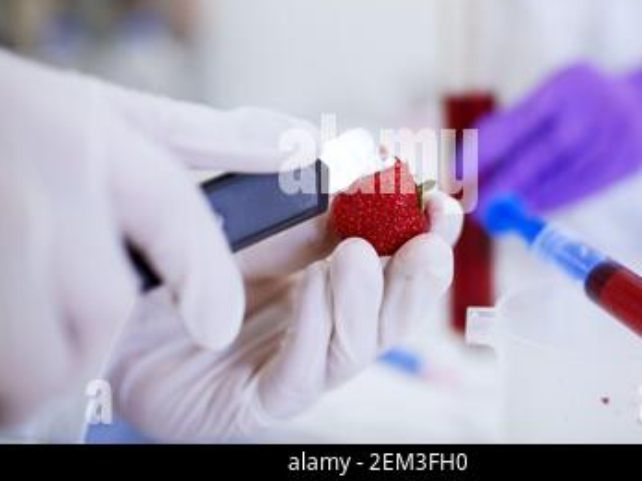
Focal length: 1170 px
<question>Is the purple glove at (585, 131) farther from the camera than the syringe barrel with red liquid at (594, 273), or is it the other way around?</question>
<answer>The purple glove.</answer>
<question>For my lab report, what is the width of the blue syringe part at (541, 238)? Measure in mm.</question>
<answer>Roughly 14 millimeters.</answer>
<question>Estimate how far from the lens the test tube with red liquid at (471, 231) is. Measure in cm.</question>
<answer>Roughly 54.7 centimeters.</answer>
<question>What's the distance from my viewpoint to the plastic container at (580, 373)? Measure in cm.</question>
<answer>Roughly 43.3 centimeters.</answer>
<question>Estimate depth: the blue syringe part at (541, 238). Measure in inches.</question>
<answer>Roughly 18.6 inches.</answer>
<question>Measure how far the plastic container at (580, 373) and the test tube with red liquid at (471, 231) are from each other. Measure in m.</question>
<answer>Roughly 0.128 meters.</answer>
